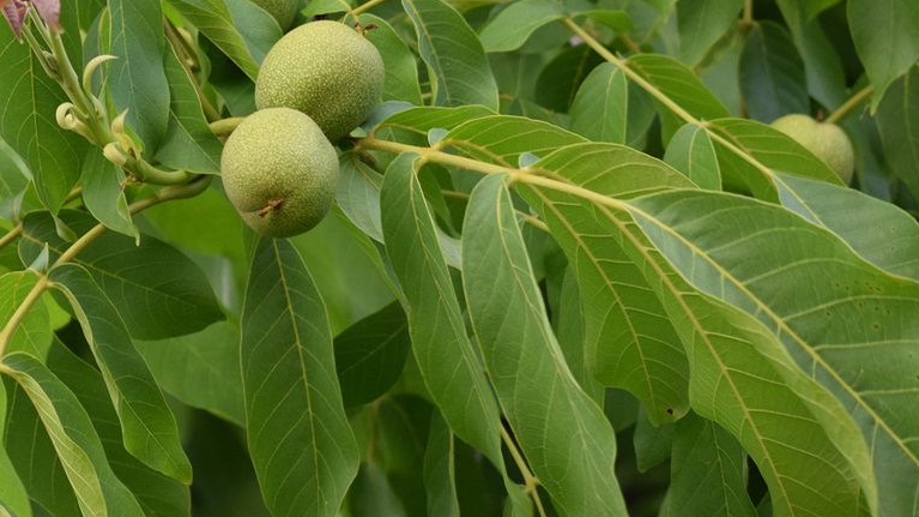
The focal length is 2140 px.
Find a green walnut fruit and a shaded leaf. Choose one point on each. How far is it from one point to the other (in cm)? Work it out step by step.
Green walnut fruit: pixel (279, 172), depth: about 68.6 cm
Shaded leaf: pixel (292, 397), depth: about 74.5 cm
Gap across the image: about 8.0 cm
Depth gap = 74.5 - 68.6 = 5.9 cm
Straight-line distance = sqrt(gap across the image^2 + depth gap^2) = sqrt(8.0^2 + 5.9^2) = 9.9 cm
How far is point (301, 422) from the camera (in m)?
0.74
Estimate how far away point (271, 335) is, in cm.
74.8
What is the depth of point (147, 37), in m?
0.72
